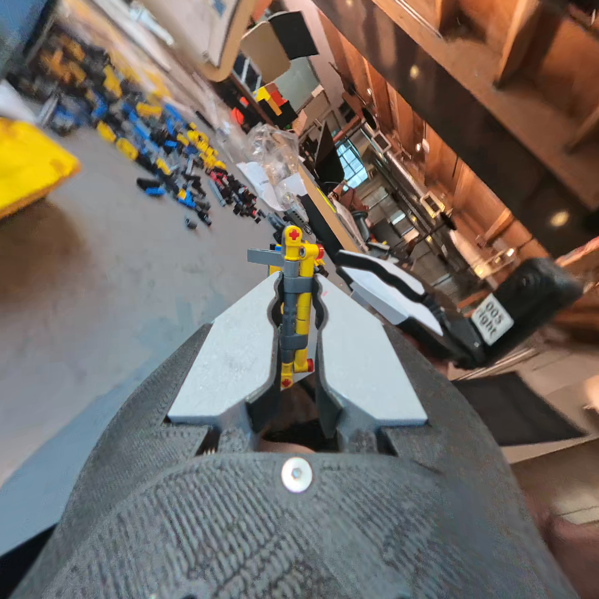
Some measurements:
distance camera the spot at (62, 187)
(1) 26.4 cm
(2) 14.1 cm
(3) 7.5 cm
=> (2)
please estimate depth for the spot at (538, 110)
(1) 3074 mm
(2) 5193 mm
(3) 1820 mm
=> (1)
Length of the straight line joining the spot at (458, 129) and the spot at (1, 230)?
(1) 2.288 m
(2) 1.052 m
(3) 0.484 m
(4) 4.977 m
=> (4)
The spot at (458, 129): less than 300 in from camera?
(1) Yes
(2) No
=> (1)
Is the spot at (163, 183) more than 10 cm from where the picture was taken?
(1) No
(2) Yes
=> (2)
